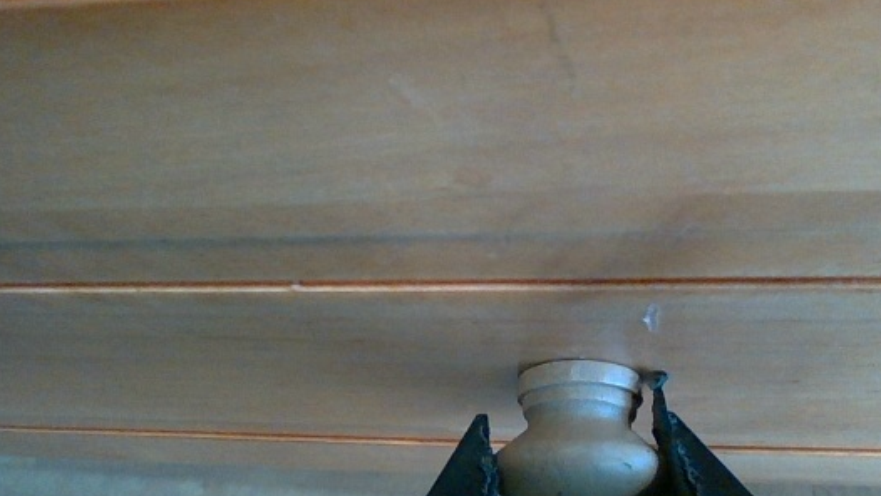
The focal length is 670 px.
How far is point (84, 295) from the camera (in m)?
0.08
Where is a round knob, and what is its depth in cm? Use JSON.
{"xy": [578, 443], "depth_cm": 8.4}
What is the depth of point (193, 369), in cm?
9.9
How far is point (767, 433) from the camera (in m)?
0.12
